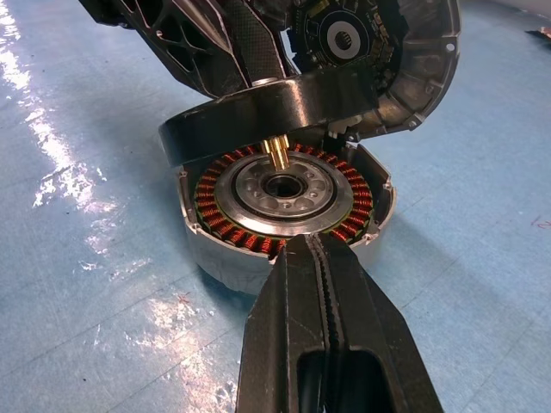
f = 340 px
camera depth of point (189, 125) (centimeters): 9.8
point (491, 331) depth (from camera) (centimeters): 14.5
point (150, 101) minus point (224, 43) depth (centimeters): 15.3
